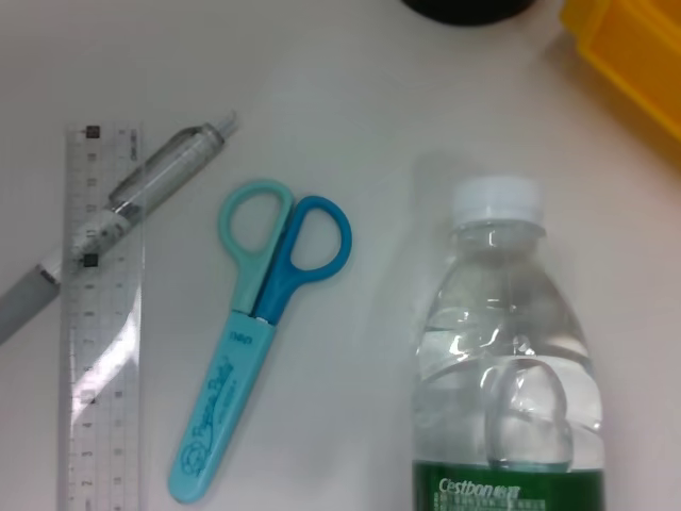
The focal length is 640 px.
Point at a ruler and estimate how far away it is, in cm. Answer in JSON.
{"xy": [102, 265], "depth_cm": 24.3}
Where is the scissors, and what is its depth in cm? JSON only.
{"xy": [268, 279], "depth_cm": 24.4}
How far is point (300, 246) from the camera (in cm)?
25.2
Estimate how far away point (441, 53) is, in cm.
27.6
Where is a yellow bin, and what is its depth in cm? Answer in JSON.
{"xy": [630, 37], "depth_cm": 22.4}
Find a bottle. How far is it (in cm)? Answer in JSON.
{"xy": [507, 405], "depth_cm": 19.5}
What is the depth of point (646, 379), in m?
0.244
